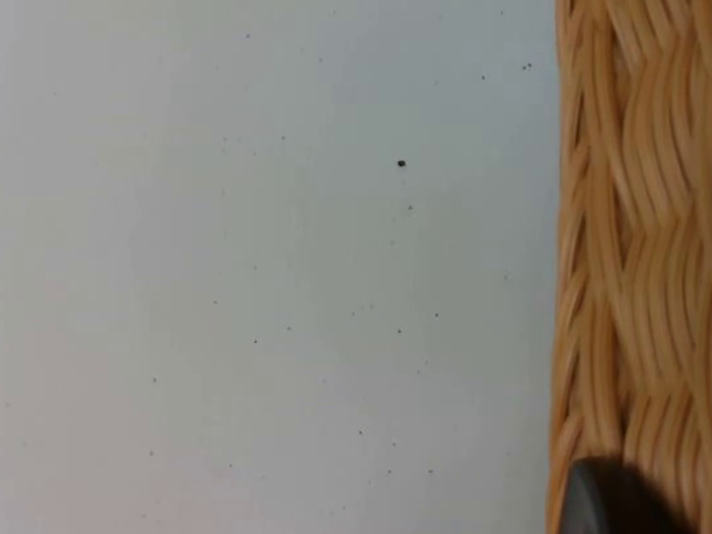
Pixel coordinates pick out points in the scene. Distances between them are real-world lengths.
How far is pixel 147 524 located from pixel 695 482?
14.9cm

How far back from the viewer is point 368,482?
0.225 metres

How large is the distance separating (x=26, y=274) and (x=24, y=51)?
0.186 ft

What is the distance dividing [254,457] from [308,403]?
0.021m

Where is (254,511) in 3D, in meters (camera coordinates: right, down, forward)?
(-0.027, 0.065, 0.212)

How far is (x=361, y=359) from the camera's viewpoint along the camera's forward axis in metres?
0.230

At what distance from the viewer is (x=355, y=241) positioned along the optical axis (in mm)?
236

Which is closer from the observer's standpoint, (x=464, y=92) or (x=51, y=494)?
(x=51, y=494)

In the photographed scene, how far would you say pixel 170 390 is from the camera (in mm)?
208

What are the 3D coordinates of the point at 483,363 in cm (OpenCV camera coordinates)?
(3.7, 2.8, 23.1)

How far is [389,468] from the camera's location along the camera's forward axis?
8.92 inches

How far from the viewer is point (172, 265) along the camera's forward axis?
0.213 metres

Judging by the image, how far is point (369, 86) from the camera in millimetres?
245

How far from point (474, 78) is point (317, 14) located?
5.1 cm

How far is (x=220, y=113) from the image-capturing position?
0.736 feet

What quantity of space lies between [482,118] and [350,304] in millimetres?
70

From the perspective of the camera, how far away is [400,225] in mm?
239

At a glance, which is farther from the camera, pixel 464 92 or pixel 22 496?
pixel 464 92

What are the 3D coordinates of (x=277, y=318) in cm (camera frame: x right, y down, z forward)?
(-2.2, 1.5, 22.3)

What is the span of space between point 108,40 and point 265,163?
52 mm
